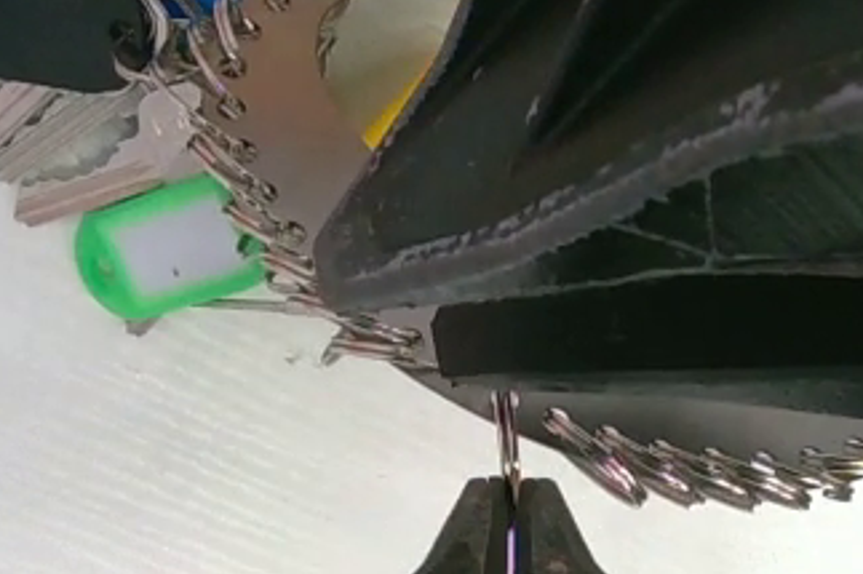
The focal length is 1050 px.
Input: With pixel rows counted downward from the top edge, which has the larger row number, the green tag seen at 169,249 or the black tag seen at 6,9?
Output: The green tag
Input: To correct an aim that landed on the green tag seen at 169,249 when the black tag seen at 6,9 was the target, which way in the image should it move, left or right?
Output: Left
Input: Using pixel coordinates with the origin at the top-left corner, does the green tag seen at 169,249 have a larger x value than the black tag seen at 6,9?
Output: Yes
